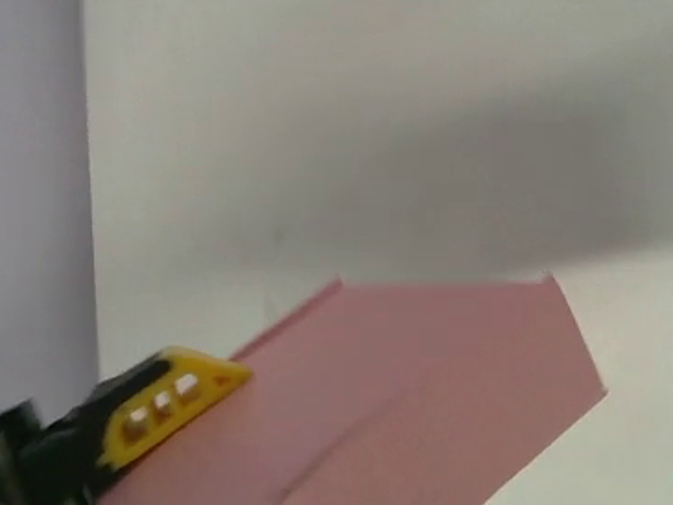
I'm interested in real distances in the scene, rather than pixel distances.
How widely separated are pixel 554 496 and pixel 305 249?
0.206 metres

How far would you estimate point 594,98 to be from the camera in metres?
0.293

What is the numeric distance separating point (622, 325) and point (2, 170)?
652 millimetres

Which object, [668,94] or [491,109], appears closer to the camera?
[668,94]

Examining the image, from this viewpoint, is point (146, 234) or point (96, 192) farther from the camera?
point (96, 192)

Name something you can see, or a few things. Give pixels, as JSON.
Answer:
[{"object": "paper box", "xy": [421, 411]}]

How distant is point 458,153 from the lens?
35.3cm

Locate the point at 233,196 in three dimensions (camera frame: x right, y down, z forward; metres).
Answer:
(-0.076, -0.042, 0.528)

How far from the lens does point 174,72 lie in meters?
0.593

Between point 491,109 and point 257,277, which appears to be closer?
point 491,109

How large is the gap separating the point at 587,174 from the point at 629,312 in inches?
2.26

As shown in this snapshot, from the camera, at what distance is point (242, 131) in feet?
1.675

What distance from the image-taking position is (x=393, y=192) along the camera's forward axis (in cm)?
39.1

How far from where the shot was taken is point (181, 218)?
59.7 cm

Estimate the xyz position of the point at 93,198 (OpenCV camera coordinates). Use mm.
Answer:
(-262, -58, 762)

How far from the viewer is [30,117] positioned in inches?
29.87

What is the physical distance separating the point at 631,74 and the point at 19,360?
0.656 metres

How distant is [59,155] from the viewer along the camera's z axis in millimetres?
775
